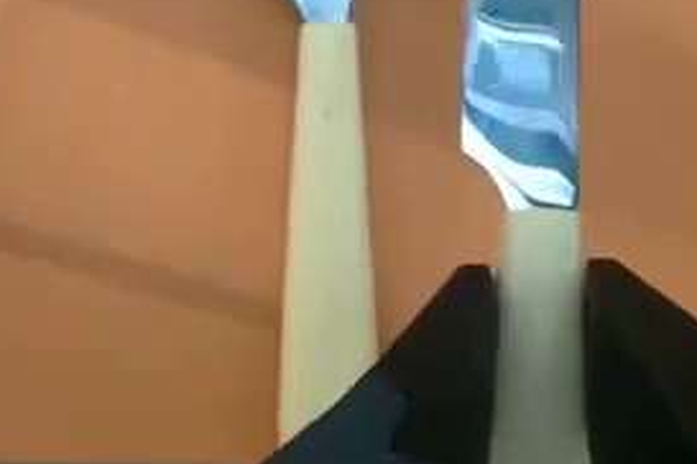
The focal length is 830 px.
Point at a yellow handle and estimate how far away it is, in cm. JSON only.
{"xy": [330, 342], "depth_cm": 15.6}
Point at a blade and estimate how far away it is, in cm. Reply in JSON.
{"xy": [519, 126], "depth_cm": 10.8}
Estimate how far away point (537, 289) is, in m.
0.103
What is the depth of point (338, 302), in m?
0.156
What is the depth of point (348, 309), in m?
0.157
